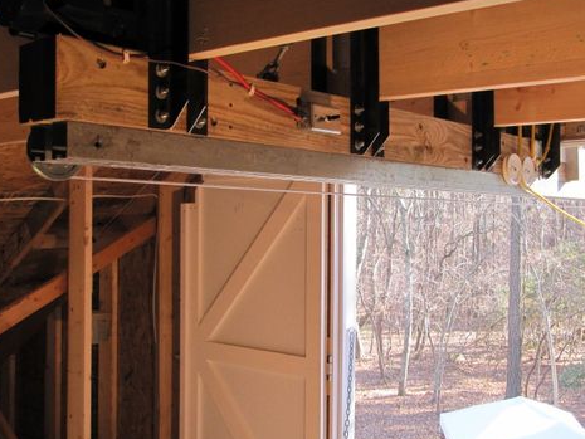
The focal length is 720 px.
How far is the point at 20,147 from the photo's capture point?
403cm

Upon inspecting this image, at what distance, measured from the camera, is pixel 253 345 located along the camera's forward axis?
4398mm

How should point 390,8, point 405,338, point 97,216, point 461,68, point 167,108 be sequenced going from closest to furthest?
point 390,8, point 167,108, point 461,68, point 97,216, point 405,338

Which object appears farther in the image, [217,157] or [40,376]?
[40,376]

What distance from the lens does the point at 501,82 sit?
159 centimetres

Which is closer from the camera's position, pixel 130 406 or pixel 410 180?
pixel 410 180

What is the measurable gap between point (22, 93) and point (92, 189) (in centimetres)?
329

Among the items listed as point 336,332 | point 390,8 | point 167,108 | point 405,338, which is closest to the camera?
point 390,8

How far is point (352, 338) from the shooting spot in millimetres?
4023

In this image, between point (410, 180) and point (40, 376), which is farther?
point (40, 376)

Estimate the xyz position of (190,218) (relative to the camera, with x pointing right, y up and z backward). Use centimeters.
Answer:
(-67, 1, -480)

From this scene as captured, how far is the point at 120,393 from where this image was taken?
539 cm

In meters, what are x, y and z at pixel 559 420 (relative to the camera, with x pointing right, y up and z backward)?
(2.29, -1.73, -6.03)

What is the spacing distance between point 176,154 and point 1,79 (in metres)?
0.66

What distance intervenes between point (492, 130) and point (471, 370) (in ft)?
28.0

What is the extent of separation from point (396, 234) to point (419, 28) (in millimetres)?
8903

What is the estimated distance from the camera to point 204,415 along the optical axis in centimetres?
469

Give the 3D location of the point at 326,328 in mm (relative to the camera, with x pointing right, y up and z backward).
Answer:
(192, -611, -4018)

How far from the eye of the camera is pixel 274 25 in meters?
1.15

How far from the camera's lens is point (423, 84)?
5.55ft

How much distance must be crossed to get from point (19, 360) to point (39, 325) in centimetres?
53

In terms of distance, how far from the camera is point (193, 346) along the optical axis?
4741 millimetres

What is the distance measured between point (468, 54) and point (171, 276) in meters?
3.61
